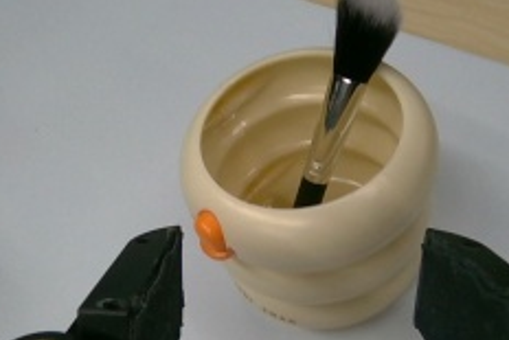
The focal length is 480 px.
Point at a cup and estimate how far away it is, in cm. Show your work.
Position in the image: (321, 262)
Edges: (182, 165), (429, 206)
Size in pixels = sqrt((429 - 182)**2 + (206 - 165)**2) = 250 px
Actual size ~ 9.5 cm
Distance = focal length * actual size / size in pixels = 480 * 9.5 / 250 = 18.2 cm
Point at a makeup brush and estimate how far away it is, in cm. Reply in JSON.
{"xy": [369, 7], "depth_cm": 17.0}
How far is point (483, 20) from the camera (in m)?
0.351
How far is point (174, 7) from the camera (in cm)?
41.3
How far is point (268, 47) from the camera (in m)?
0.359
